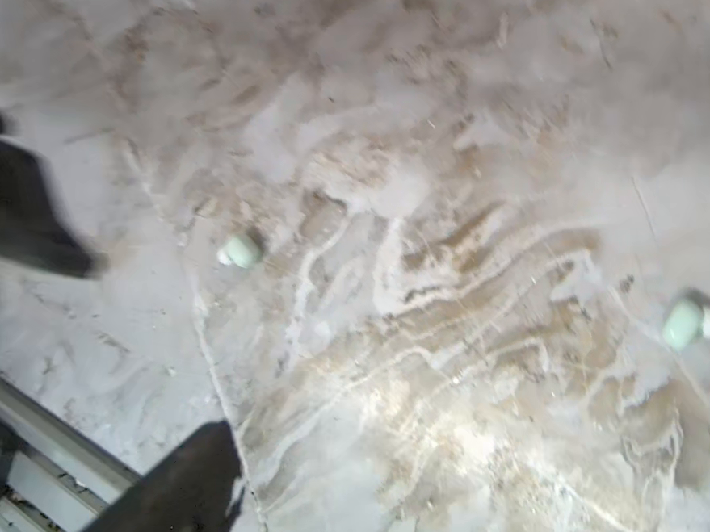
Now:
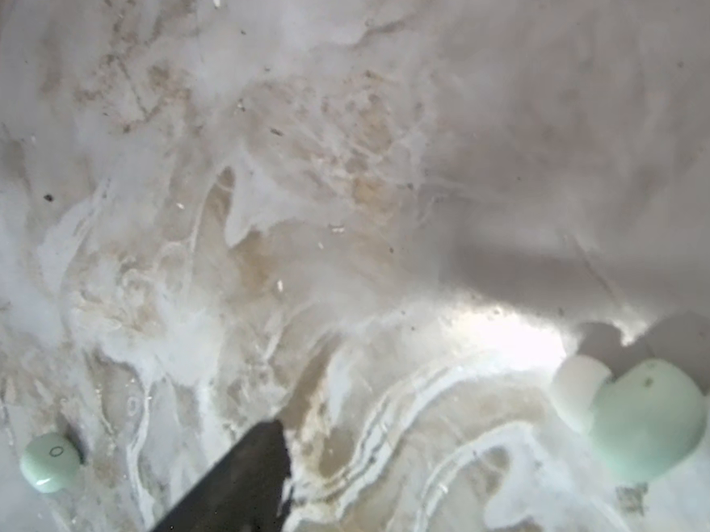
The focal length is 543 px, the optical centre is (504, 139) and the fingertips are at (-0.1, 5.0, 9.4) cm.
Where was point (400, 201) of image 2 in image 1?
[560, 148]
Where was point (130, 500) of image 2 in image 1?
[290, 287]
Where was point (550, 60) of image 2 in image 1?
[644, 112]
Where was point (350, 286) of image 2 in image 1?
[519, 179]
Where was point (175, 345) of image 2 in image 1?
[387, 194]
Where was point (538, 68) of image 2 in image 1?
[639, 114]
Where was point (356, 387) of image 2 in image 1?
[503, 227]
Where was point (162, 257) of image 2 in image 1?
[404, 147]
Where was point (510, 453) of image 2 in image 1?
[575, 263]
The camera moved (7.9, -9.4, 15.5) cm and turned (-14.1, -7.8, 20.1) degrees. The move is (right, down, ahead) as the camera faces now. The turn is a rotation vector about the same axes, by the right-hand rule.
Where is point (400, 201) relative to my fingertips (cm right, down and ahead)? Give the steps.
Match in image 1: (560, 148)
Lens distortion: small
Corrected for the turn = (560, 148) rotated by (14.1, 7.8, -20.1) degrees = (614, -21)
Shift in y = -21 - 201 = -222 px
Pixels from centre = -21 - 139 = -160 px
Depth = (focal length * move down - pixels from centre * move ahead) / shift = (543 * (-9.4) - (-160) * 15.5) / (-222) = (-5104.2 - (-2480)) / (-222) = -2624.2 / (-222) = 11.8 cm
Right of the camera = (x - centre x) * depth / focal length = (400 - 504) * 11.8 / 543 = -2.3 cm
Down from the camera = (y - centre y) * depth / focal length = (201 - 139) * 11.8 / 543 = 1.3 cm
From the fingertips = (right, down, depth) - fingertips = (-2.3, 1.3, 11.8) - (-0.1, 5.0, 9.4) = (-2.2, -3.7, 2.4) cm
Between the fingers? no
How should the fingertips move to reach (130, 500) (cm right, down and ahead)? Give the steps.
Match in image 1: (290, 287)
Lens distortion: small
Corrected for the turn = (290, 287) rotated by (14.1, 7.8, -20.1) degrees = (414, 196)
Shift in y = 196 - 500 = -304 px
Pixels from centre = 196 - 139 = 57 px
Depth = (focal length * move down - pixels from centre * move ahead) / shift = (543 * (-9.4) - 57 * 15.5) / (-304) = (-5104.2 - 883.5) / (-304) = -5987.7 / (-304) = 19.7 cm
Right of the camera ≈ -13.6 cm
Down from the camera ≈ 12.3 cm
From the fingertips = (right, down, depth) - fingertips = (-13.6, 12.3, 19.7) - (-0.1, 5.0, 9.4) = (-13.5, 7.3, 10.3) cm
Between the fingers? no
